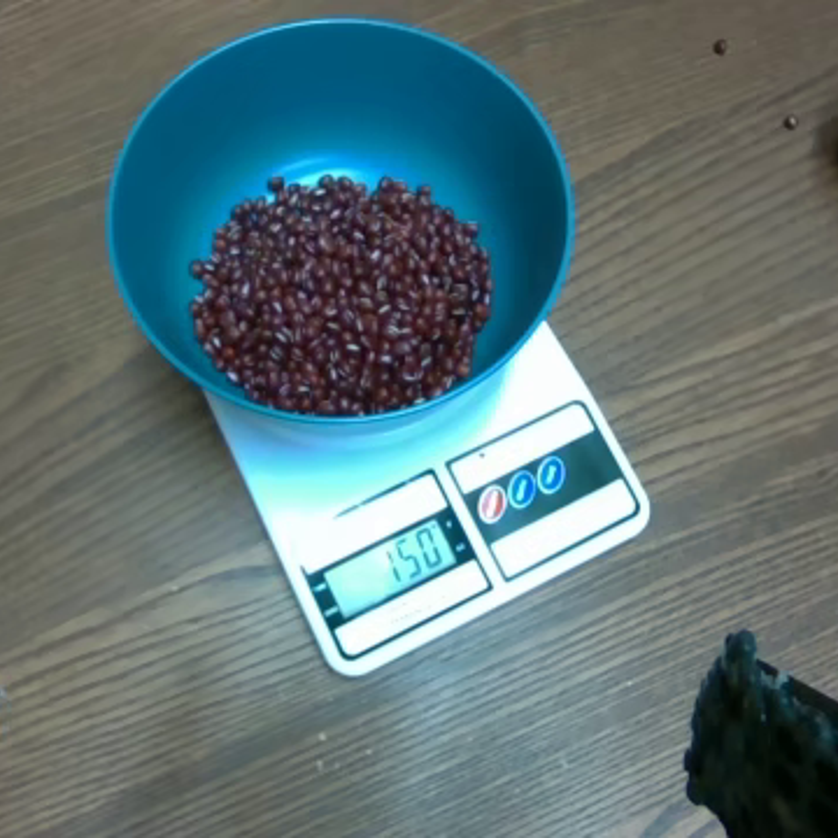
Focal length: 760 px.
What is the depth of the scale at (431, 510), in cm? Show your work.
Actual size ~ 15.3 cm
Edge pixels: (272, 542), (584, 386)
Apparent size = sqrt((584 - 272)**2 + (542 - 386)**2) = 349 px
Distance from the camera = focal length * actual size / apparent size = 760 * 15.3 / 349 = 33.3 cm
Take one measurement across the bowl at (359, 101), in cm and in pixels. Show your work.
Actual size ~ 16.7 cm
Edge pixels: (108, 222), (573, 222)
Apparent size = 573 - 108 = 465 px
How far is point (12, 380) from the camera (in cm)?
36.2
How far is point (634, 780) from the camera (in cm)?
30.3
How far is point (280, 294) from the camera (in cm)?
31.1
